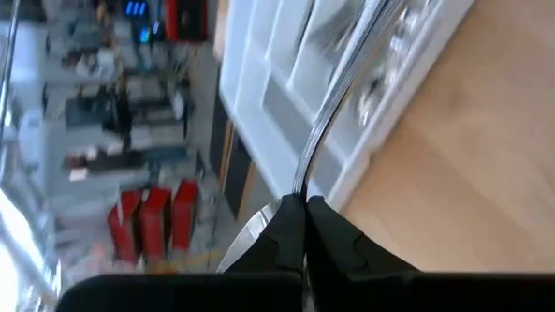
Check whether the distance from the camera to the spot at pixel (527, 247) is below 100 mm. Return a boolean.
false
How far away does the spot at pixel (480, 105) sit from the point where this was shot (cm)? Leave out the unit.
20.5
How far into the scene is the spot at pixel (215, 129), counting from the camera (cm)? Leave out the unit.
357.7
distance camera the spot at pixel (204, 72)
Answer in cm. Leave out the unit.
358.7
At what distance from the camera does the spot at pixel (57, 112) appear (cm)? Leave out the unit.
370.0
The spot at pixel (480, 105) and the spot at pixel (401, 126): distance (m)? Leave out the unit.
0.067
